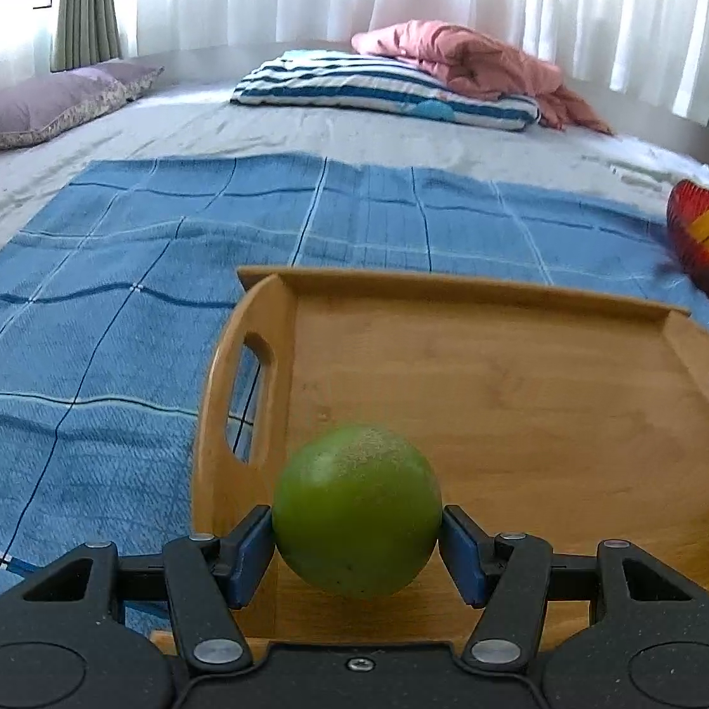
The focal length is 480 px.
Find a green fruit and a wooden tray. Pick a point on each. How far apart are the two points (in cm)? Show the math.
Green fruit: pixel (356, 513), depth ≈ 12.5 cm
Wooden tray: pixel (575, 419), depth ≈ 26.1 cm
Gap in the image plane ≈ 13.0 cm
Depth gap = 26.1 − 12.5 = 13.6 cm
Total distance = √(gap in the image plane² + depth gap²) = √(13.0² + 13.6²) = 18.8 cm
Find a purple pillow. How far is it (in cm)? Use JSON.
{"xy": [36, 110], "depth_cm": 77.2}
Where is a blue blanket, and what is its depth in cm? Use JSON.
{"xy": [36, 425], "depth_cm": 22.8}
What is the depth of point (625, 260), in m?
0.444
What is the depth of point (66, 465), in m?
0.216
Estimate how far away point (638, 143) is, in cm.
115.6
